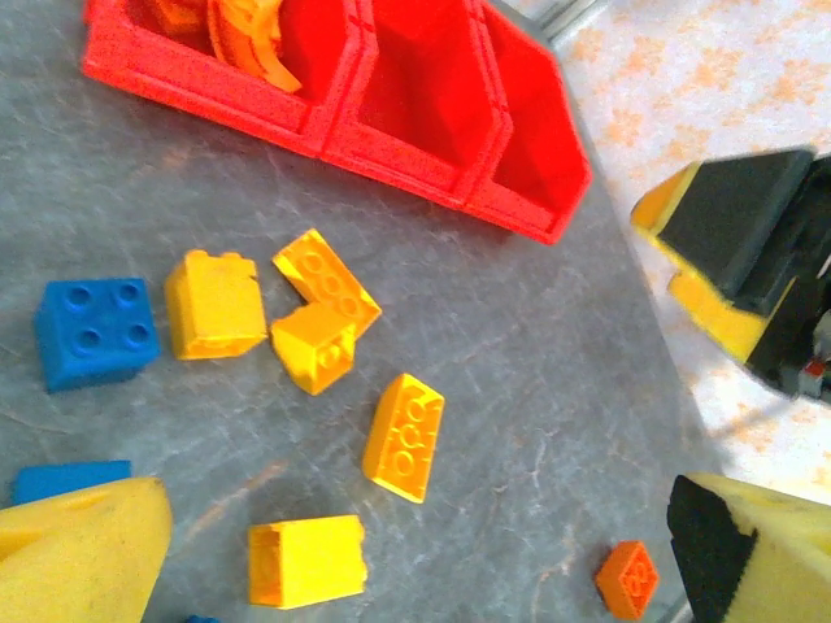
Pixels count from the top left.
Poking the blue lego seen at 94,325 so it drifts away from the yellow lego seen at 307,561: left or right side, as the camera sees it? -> right
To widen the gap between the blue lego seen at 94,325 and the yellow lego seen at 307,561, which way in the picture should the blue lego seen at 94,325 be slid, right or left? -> left
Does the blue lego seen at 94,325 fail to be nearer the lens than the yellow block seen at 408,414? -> no
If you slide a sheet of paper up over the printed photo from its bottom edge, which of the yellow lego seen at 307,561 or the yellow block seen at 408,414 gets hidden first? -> the yellow lego
